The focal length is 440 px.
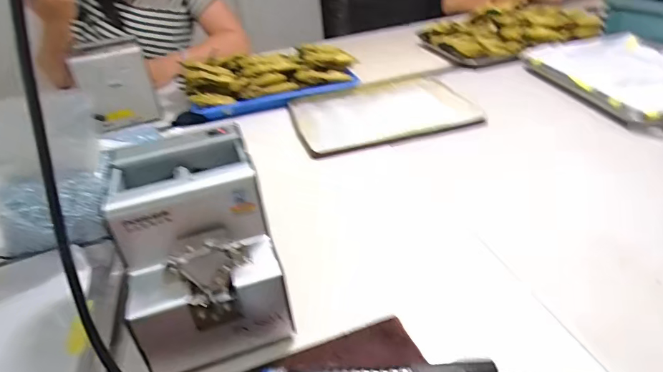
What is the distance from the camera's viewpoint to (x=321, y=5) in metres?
2.330

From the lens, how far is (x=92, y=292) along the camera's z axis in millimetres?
492

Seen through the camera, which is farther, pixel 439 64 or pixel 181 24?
pixel 181 24

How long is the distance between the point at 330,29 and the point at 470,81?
5.850 feet

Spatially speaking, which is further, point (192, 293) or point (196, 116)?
point (196, 116)

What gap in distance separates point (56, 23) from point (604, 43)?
1.113 metres

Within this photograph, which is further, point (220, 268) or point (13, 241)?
point (13, 241)

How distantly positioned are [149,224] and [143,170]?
81 mm

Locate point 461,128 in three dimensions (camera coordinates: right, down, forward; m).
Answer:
(0.211, -0.094, 0.716)

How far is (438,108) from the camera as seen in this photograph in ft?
2.540

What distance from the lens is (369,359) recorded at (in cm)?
37.2

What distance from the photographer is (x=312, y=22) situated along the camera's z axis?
2.353 meters

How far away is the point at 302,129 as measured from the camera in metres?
0.758

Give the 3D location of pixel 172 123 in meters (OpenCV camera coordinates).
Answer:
(-0.304, -0.120, 0.846)

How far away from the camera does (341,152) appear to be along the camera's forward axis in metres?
0.696

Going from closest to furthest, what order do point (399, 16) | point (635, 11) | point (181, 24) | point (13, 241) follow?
point (13, 241) → point (635, 11) → point (181, 24) → point (399, 16)

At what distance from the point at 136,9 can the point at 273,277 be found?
40.90 inches

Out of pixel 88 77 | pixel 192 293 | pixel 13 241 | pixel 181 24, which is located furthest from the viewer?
pixel 181 24

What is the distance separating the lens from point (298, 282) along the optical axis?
0.568 metres

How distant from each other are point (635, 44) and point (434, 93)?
0.413 meters

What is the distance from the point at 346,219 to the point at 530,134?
31.0cm

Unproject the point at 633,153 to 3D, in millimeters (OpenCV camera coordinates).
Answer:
(399, -43, 584)

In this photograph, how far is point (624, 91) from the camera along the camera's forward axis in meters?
0.744
